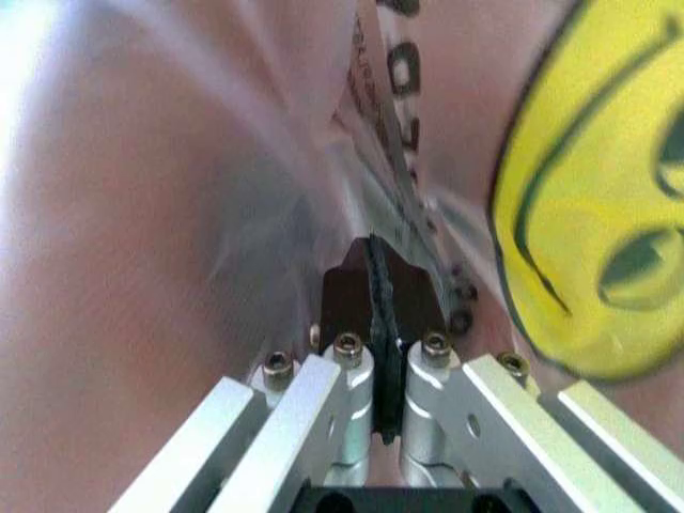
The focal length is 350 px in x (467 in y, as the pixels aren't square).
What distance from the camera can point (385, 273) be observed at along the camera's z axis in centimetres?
11.9
